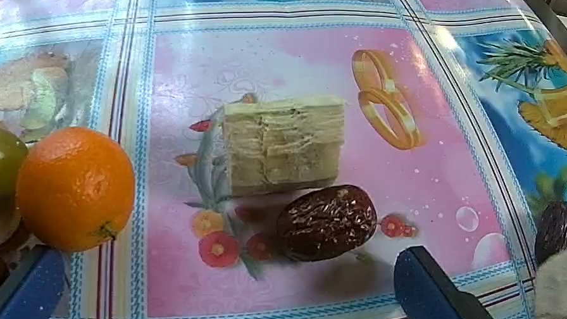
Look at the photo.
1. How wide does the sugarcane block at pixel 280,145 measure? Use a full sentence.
Side to side, the width of the sugarcane block at pixel 280,145 is about 1.3 in.
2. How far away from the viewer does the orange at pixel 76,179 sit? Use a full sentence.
The depth at the orange at pixel 76,179 is 3.7 in.
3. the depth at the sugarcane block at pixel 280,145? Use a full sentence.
Measured from the camera, the sugarcane block at pixel 280,145 is 4.3 in away.
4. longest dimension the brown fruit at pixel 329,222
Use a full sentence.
In real life, the brown fruit at pixel 329,222 is about 1.2 in long.
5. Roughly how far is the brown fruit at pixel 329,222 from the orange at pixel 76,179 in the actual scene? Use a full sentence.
Going straight from the brown fruit at pixel 329,222 to the orange at pixel 76,179 covers 2.7 in.
